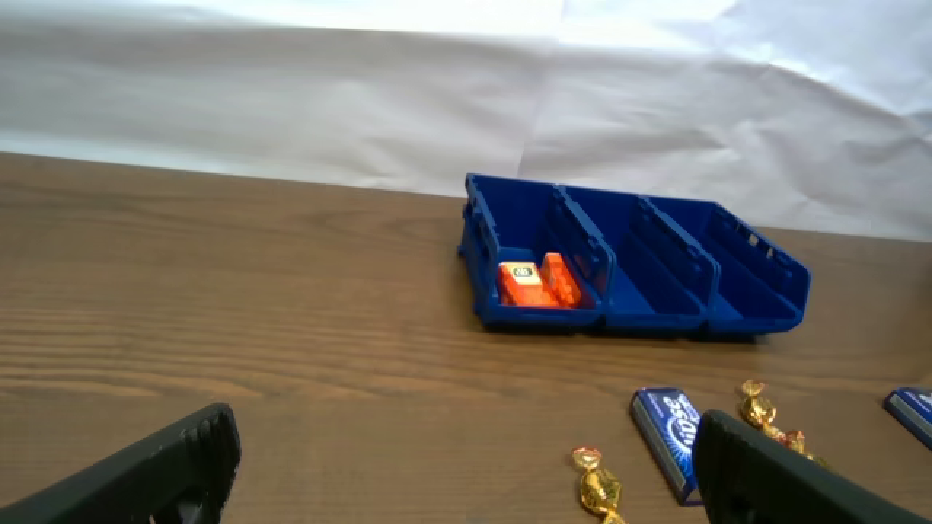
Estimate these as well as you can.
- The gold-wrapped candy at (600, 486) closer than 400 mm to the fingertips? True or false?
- true
